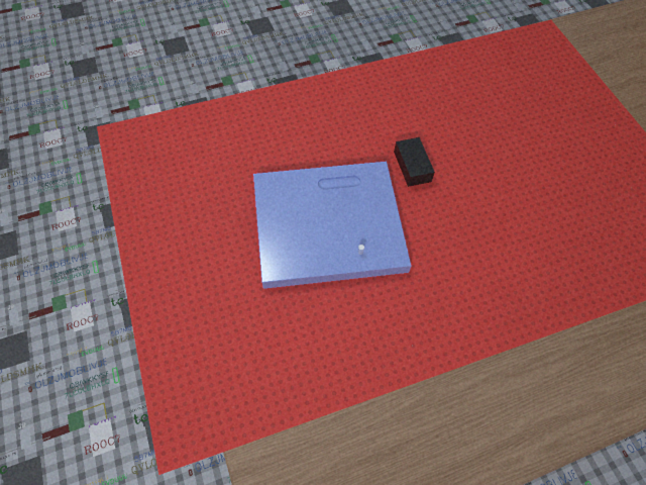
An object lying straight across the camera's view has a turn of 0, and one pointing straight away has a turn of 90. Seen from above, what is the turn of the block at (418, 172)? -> 76°
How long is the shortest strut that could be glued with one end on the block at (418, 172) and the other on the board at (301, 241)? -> 1.8 centimeters
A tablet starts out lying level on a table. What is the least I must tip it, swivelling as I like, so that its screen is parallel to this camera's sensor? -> 29°
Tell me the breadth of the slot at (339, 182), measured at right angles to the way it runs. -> 1.5 centimeters
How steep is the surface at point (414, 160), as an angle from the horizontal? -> 0°
